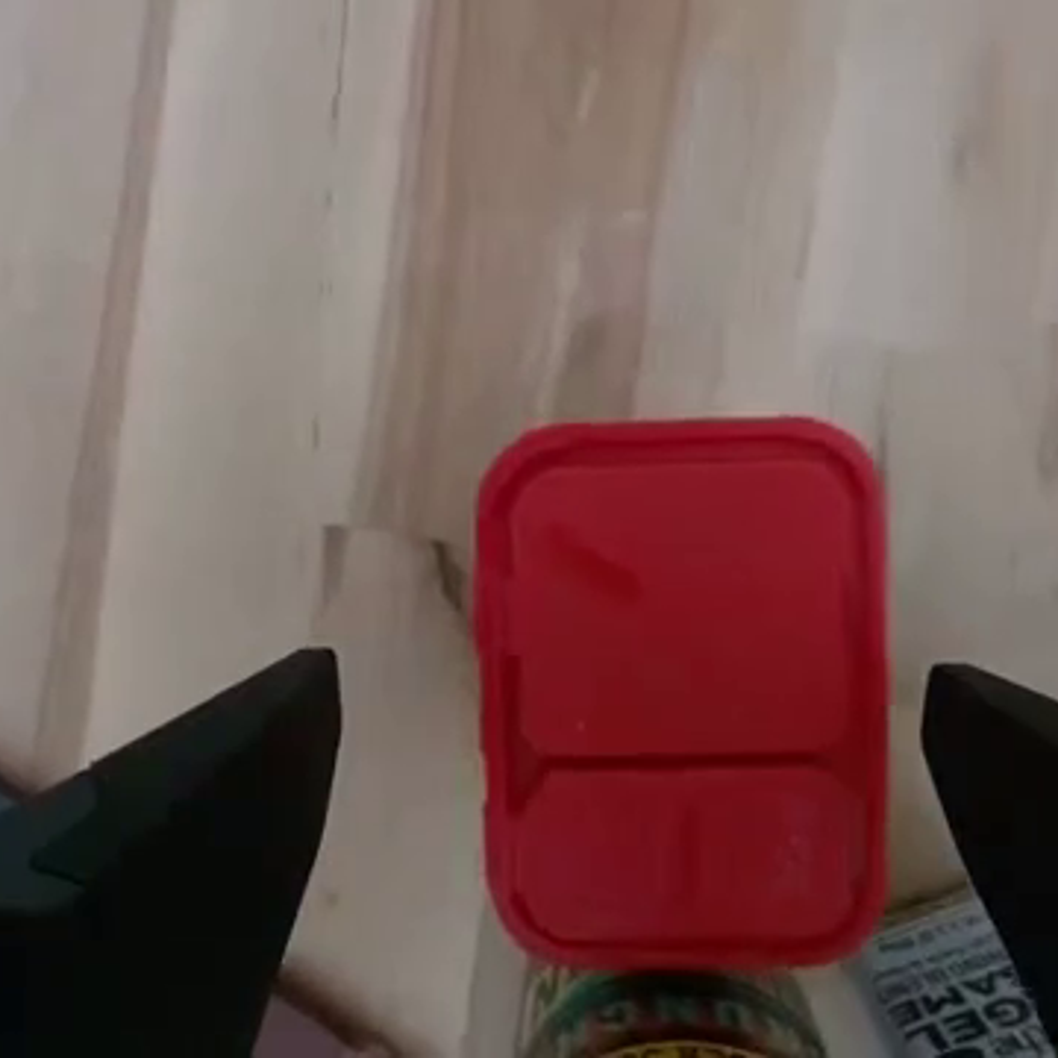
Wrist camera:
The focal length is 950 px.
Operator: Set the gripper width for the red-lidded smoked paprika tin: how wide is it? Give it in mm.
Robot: approx. 47 mm
